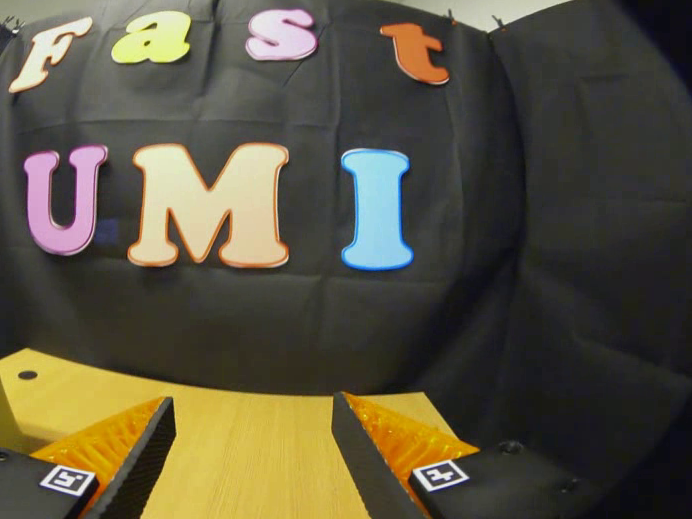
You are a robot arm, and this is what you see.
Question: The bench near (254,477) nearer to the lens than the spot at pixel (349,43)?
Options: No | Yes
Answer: Yes

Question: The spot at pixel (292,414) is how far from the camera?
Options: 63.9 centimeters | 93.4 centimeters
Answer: 63.9 centimeters

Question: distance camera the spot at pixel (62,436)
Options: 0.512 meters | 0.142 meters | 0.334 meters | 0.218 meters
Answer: 0.334 meters

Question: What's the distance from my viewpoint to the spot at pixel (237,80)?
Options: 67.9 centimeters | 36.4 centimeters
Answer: 67.9 centimeters

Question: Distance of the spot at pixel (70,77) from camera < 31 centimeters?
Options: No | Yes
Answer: No

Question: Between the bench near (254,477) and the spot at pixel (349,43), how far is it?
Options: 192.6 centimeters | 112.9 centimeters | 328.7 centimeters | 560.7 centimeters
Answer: 112.9 centimeters

